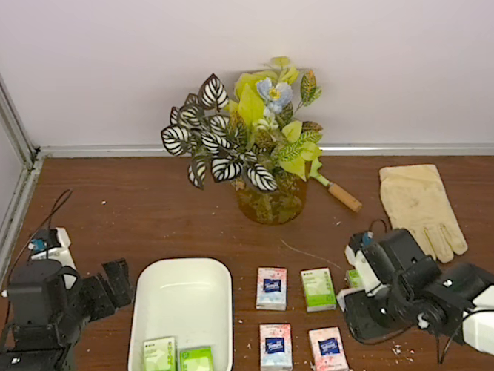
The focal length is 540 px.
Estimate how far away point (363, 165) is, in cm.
120.4
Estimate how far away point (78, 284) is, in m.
0.74
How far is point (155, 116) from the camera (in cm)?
94.0
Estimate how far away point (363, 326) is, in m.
0.75
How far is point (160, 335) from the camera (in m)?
0.94
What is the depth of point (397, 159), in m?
1.23
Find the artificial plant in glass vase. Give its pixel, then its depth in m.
(255, 136), 0.945 m
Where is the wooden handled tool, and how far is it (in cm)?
(345, 199), 112.8 cm
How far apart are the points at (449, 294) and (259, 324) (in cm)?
42.9
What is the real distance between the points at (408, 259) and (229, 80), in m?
0.55
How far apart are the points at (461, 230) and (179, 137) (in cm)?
59.4
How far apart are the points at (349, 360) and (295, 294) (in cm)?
15.5
